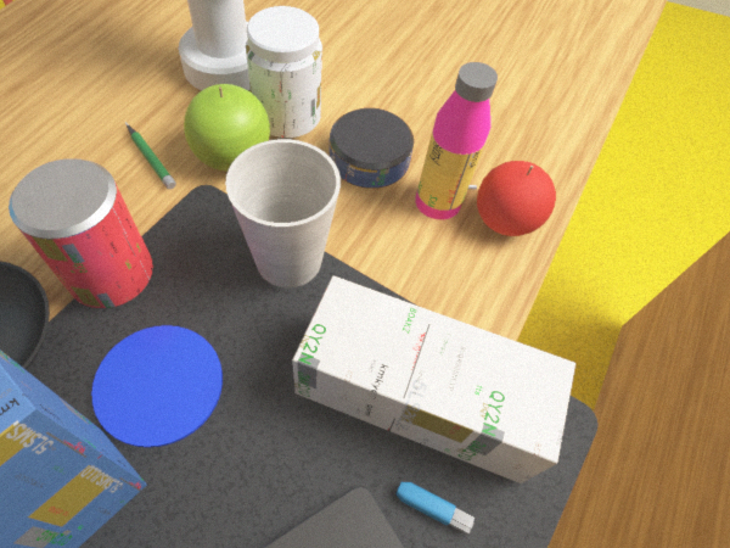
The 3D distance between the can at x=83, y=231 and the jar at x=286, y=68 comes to 24.2 centimeters.
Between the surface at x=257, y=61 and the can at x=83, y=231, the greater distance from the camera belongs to the surface at x=257, y=61.
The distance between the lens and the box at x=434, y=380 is 36.4 centimeters.
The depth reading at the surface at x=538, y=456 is 34.3 centimeters.
